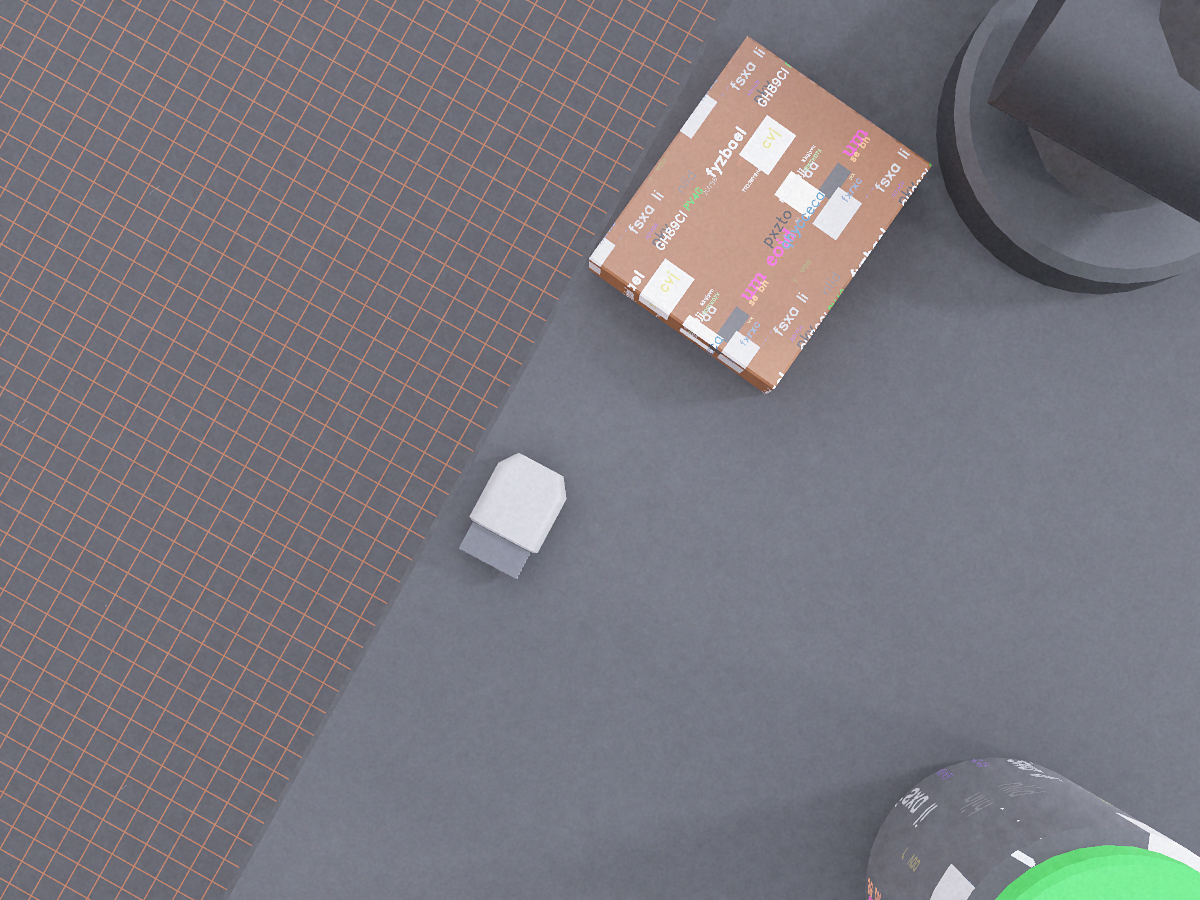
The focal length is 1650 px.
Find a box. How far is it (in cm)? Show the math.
Position in the image: (758, 215)
Edges: (677, 330), (838, 100)
Size in pixels = sqrt((838 - 677)^2 + (330 - 100)^2) = 281 px
Real size ≈ 9.0 cm
Distance from the camera = focal length * real size / size in pixels = 1650 * 9.0 / 281 = 52.8 cm
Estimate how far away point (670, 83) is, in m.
1.327
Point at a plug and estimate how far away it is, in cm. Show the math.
Position in the image: (514, 514)
Edges: (488, 563), (540, 465)
Size in pixels = sqrt((540 - 488)^2 + (563 - 465)^2) = 111 px
Real size ≈ 3.6 cm
Distance from the camera = focal length * real size / size in pixels = 1650 * 3.6 / 111 = 53.5 cm
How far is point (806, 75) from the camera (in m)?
0.551
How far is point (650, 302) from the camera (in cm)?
52.4
